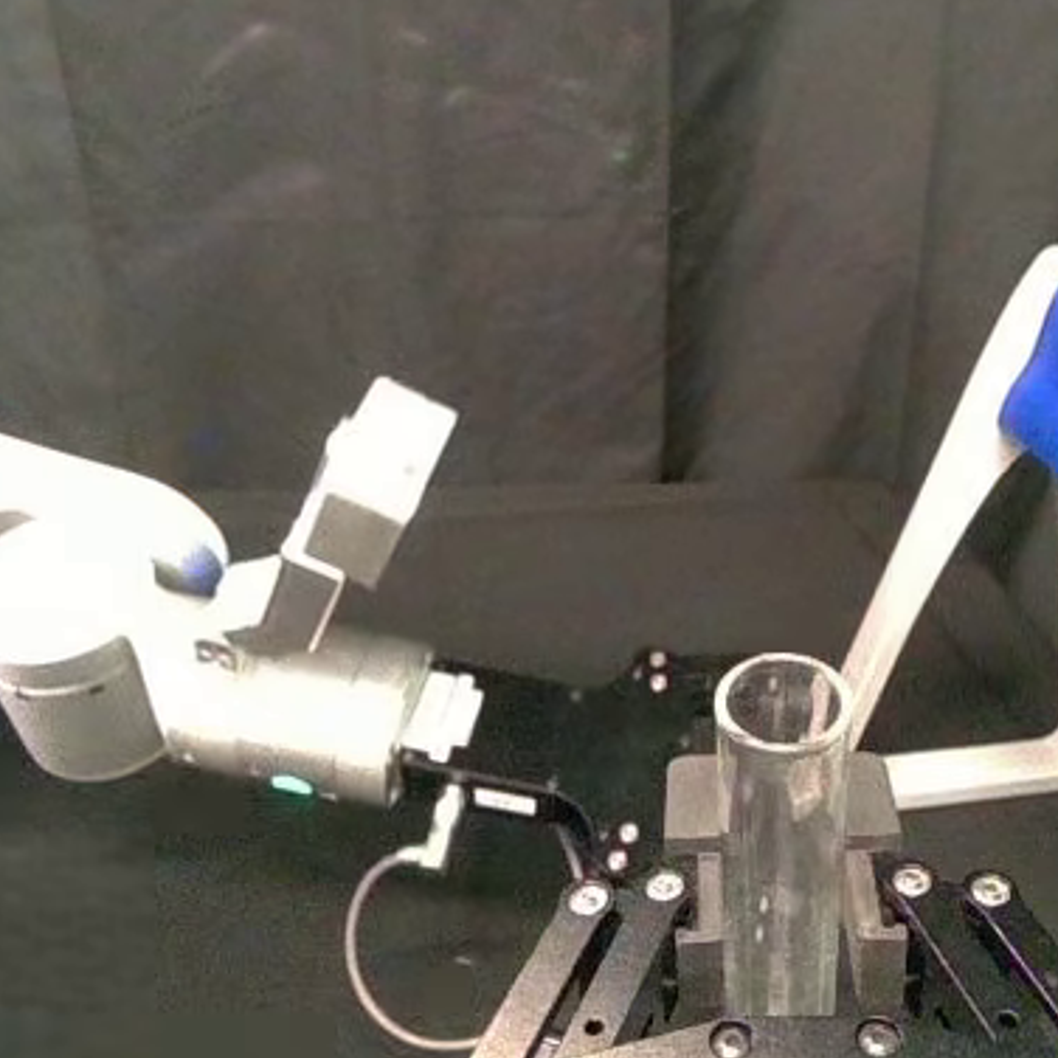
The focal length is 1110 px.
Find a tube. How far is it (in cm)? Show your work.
Pixel: (780, 702)
Edges: (724, 834), (842, 834)
Span in pixels = 842 − 724 = 118 px
Actual span ≈ 1.7 cm
Depth = focal length × actual span / span in pixels = 1110 × 1.7 / 118 = 16.0 cm
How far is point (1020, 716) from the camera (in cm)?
62.0
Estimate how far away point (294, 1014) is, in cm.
41.1
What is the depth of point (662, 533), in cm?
78.0
